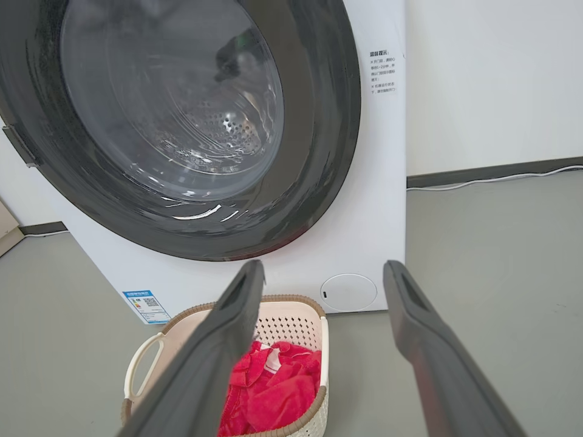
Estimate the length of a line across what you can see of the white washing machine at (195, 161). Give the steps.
True size ≈ 57.2 cm
Opposite edges: (25, 161), (404, 161)
Apparent size = 404 - 25 = 379 px
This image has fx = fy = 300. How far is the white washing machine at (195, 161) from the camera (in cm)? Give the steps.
Distance from the camera = focal length × true size / apparent size = 300 × 57.2 / 379 = 45.3 cm
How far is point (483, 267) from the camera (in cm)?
68.8
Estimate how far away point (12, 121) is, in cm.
42.6
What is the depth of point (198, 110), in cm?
46.3
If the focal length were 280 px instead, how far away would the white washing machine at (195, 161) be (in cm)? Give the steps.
Distance from the camera = focal length × true size / apparent size = 280 × 57.2 / 379 = 42.3 cm
